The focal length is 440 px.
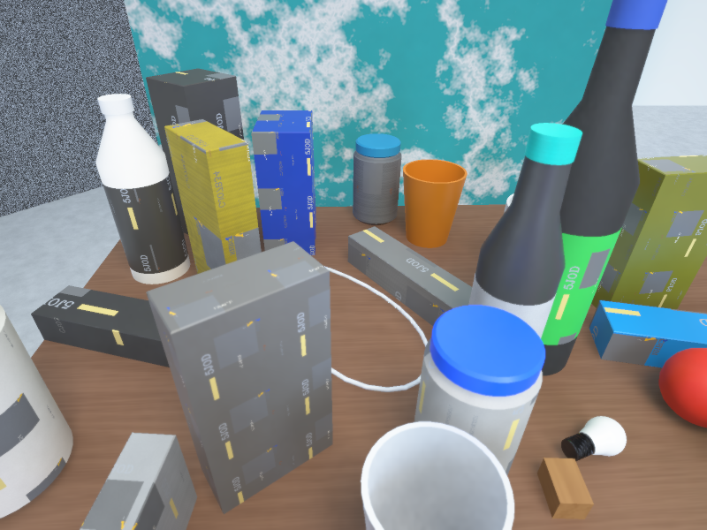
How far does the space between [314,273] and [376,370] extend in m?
0.19

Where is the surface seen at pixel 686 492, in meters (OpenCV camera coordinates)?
(0.242, 0.165, 0.319)

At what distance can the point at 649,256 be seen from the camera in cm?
44.1

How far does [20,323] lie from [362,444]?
1930mm

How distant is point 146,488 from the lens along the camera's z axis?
9.52 inches

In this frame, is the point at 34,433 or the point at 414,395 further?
the point at 414,395

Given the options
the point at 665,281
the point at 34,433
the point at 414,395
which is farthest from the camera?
the point at 665,281

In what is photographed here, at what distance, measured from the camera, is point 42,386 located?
0.31 m

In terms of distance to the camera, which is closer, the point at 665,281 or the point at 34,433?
the point at 34,433

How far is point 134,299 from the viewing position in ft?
1.44

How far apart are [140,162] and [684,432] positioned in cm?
55.2

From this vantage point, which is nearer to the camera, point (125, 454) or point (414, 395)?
point (125, 454)

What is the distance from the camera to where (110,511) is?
0.757 ft

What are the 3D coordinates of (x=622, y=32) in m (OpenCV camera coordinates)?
(0.168, -0.146, 0.275)

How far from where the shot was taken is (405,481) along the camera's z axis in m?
0.25

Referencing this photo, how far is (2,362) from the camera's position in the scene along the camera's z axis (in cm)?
26.3

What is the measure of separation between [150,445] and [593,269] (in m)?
0.34

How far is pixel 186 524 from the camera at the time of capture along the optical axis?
29.2 cm

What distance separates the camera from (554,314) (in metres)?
0.37

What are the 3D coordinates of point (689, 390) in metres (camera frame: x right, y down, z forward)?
(0.264, 0.099, 0.345)

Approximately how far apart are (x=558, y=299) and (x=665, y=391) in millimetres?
120

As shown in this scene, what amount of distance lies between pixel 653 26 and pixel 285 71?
569 mm

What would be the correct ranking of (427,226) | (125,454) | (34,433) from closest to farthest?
(125,454) → (34,433) → (427,226)
